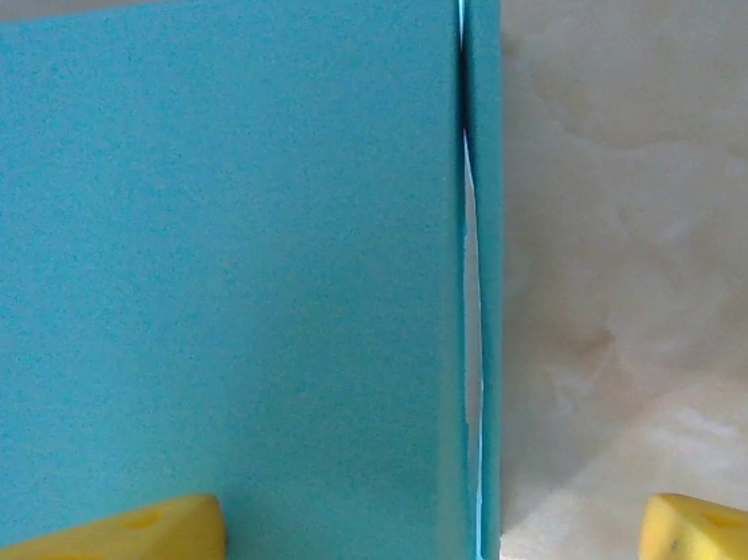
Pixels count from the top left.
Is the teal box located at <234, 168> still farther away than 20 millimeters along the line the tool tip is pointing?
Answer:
Yes.
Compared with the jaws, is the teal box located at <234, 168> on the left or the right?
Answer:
left
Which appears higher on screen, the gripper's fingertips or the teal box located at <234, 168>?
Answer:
The teal box located at <234, 168>.
